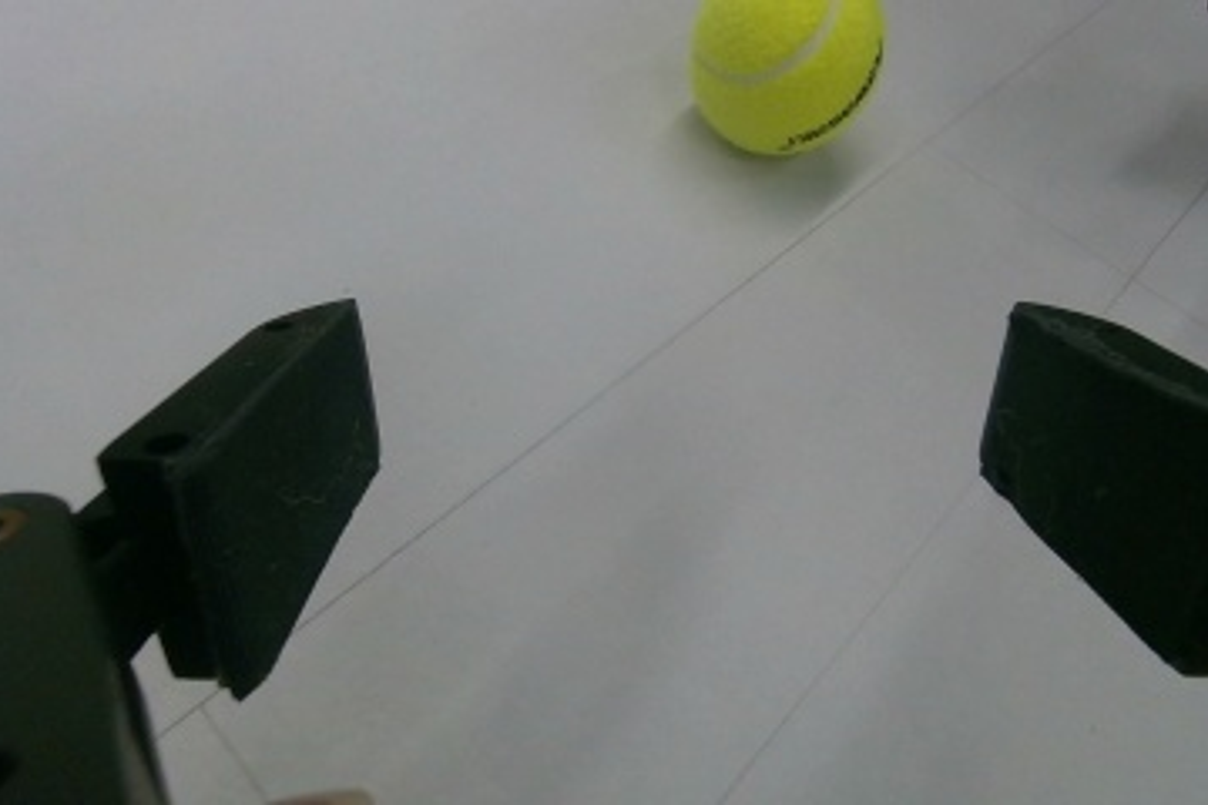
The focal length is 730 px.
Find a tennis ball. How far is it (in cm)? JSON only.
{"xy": [783, 65], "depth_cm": 22.7}
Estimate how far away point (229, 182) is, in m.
0.229
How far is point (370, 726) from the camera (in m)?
0.154
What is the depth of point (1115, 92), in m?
0.338
